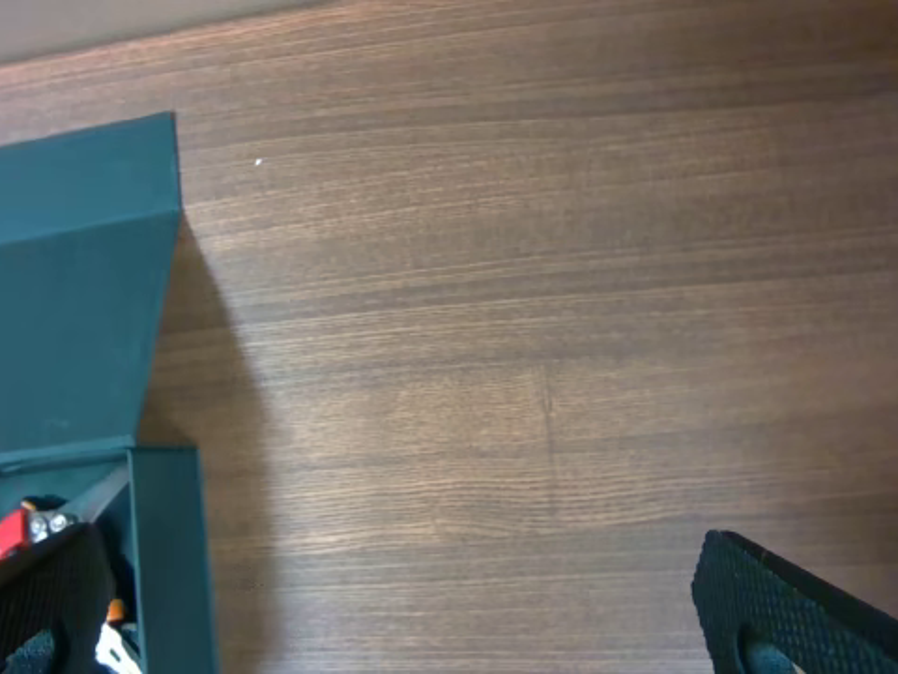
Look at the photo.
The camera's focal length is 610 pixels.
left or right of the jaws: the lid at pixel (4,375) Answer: left
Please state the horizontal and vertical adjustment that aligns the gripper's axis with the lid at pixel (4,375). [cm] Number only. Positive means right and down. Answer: -24.3, 10.2
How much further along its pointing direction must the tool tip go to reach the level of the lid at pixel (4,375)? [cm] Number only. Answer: 24.7
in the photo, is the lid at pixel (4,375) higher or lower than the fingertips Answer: higher
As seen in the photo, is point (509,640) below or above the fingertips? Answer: below
